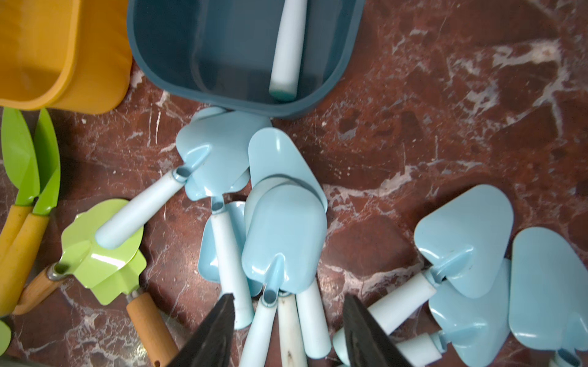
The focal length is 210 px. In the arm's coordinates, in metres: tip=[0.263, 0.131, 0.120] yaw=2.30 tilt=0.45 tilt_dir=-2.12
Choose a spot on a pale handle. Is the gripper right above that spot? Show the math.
Pale handle: pixel (311, 311)
Spot straight below the gripper: (303, 242)
Gap right in the image ≈ 0.008 m
Gap up in the image ≈ -0.060 m
Image right, in the arm's axes = (cos(yaw), sin(yaw)) = (cos(2.30), sin(2.30)) = (-0.666, 0.746)
Image up, in the arm's axes = (-sin(yaw), cos(yaw)) = (-0.746, -0.666)
Move = gap right * image right + gap up * image up = 0.008 * (-0.666, 0.746) + (-0.060) * (-0.746, -0.666) = (0.039, 0.046) m
Target = tip + move = (0.263, 0.131) + (0.039, 0.046) = (0.302, 0.177) m
Distance to move = sqrt(0.039^2 + 0.046^2) = 0.060 m
Lined up (within 0.02 m)? 0.060 >= 0.02, so no
